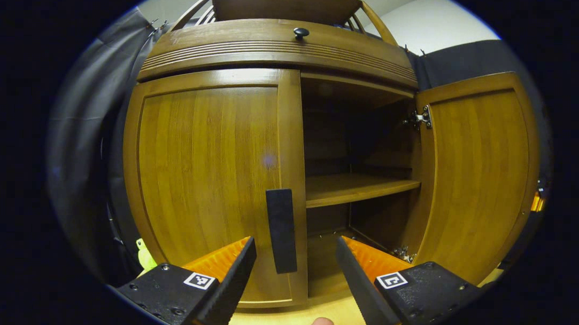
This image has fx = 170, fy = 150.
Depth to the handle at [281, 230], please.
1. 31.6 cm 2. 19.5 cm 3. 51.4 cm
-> 2
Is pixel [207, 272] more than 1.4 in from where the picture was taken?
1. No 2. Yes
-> 2
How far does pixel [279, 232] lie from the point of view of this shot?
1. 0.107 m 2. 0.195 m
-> 2
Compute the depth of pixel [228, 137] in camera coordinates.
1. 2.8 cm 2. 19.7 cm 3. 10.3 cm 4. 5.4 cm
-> 2
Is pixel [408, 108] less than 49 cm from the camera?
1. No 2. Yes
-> 2
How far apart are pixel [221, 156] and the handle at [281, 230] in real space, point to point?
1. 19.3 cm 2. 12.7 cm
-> 2
